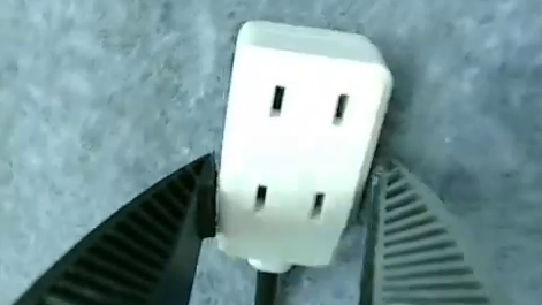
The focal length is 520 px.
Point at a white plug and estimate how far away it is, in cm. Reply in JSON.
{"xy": [310, 88], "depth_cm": 10.0}
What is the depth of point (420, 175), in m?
0.12
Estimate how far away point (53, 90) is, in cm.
12.4
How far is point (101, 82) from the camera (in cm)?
12.2
